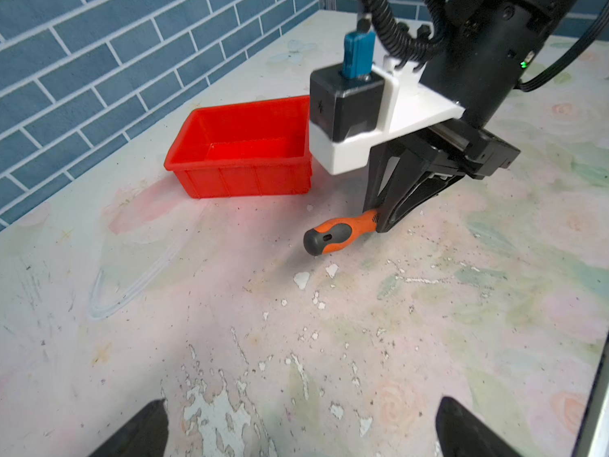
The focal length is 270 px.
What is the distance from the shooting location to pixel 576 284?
257 mm

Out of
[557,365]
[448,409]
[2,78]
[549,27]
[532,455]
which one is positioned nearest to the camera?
[448,409]

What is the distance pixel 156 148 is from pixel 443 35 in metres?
0.47

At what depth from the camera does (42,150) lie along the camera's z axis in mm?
459

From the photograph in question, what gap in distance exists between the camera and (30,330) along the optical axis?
316 millimetres

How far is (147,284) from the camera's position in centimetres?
32.6

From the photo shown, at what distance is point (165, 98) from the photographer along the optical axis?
579 mm

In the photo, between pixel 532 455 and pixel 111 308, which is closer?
pixel 532 455

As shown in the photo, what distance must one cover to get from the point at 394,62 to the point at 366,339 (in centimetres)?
20.9

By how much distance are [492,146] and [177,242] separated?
1.131 feet

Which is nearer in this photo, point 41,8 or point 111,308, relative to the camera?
point 111,308

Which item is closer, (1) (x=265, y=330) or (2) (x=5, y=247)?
(1) (x=265, y=330)

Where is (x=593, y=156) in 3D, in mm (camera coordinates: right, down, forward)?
(355, -82, 340)

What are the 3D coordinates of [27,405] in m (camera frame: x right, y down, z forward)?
(-0.282, 0.168, 0.266)

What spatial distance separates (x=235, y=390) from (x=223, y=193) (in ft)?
0.78

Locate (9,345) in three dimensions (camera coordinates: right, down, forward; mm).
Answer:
(-345, 127, 309)

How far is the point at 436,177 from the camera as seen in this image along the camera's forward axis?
22.5 centimetres

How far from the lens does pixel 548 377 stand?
21.9 cm

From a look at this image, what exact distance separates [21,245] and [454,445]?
570 millimetres

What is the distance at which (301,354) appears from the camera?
0.833 feet

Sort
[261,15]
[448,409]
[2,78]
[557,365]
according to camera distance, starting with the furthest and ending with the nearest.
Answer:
[261,15], [2,78], [557,365], [448,409]

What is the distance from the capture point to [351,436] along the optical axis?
214 mm

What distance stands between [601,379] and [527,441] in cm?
8.1
